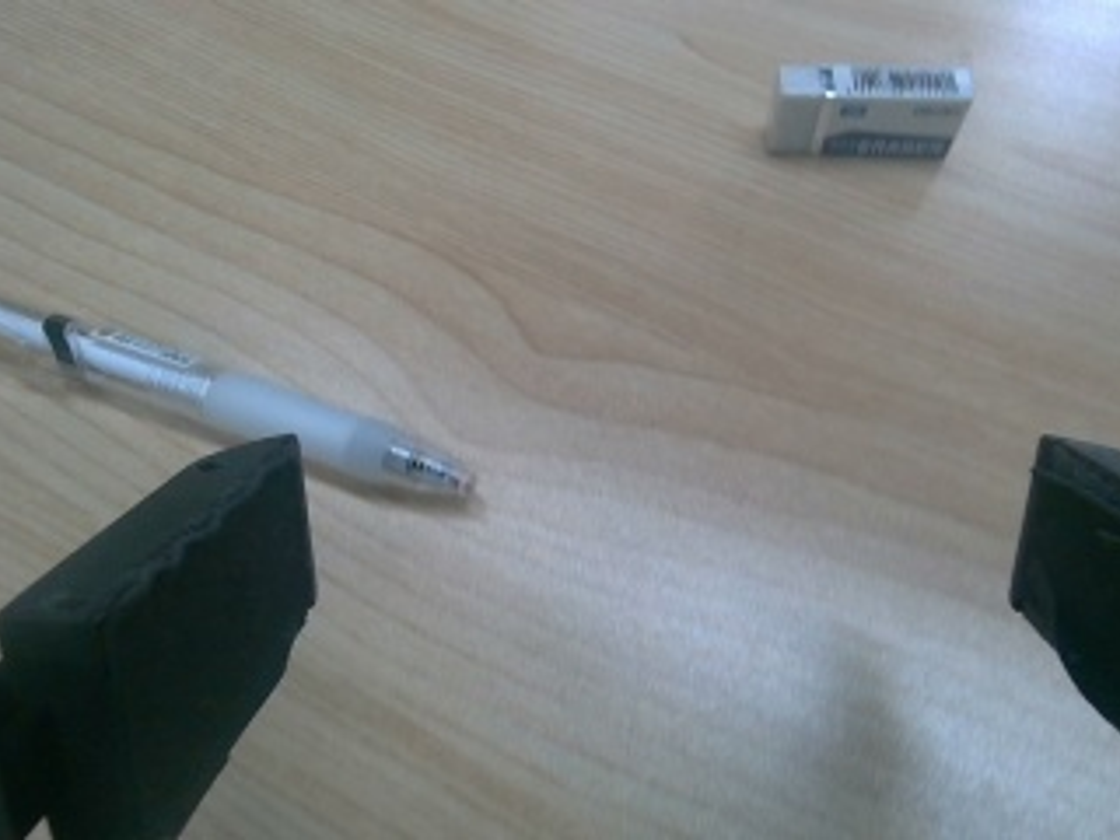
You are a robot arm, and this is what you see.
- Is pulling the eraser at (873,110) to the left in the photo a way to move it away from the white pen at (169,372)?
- No.
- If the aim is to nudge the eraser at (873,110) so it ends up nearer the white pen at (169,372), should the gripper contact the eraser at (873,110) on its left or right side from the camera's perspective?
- Right.
